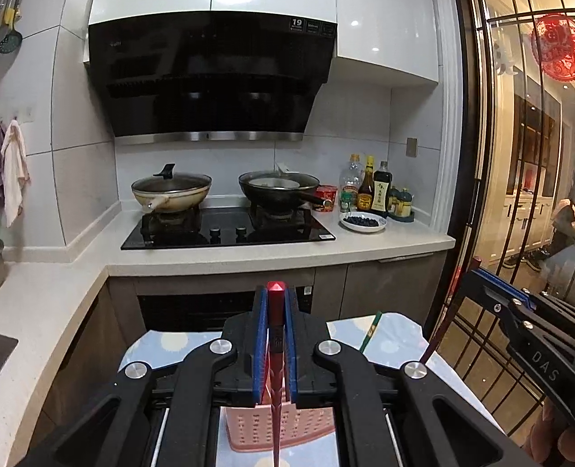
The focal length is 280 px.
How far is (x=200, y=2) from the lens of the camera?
26.12 inches

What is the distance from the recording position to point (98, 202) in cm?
94.2

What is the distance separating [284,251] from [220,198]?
1.873ft

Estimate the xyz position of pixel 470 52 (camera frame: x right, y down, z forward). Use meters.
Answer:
(0.800, -0.755, 0.804)

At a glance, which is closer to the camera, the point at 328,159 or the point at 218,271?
the point at 218,271

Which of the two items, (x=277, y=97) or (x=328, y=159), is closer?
(x=277, y=97)

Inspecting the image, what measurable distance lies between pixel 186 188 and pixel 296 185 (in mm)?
429

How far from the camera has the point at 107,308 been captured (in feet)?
2.374

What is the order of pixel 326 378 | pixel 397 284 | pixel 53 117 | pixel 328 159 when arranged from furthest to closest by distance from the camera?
1. pixel 328 159
2. pixel 397 284
3. pixel 53 117
4. pixel 326 378

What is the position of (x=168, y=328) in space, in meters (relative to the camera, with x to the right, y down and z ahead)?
(-0.410, 0.339, 0.870)

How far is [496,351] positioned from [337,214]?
0.992 metres

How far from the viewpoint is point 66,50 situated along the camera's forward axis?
51.3 centimetres

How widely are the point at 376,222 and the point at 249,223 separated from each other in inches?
20.91

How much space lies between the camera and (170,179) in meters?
0.966

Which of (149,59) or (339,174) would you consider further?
(339,174)

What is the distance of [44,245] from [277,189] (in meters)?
0.848

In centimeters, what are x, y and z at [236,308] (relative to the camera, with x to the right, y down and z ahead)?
(-16.9, 25.2, 90.1)

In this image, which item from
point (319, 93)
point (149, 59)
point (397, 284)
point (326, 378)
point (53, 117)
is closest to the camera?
point (326, 378)

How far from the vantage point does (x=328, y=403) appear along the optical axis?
0.213 feet

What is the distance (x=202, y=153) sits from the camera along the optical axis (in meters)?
1.235

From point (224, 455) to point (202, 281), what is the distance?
57.2 cm

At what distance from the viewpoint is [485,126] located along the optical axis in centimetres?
88.5

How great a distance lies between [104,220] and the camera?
38.58 inches
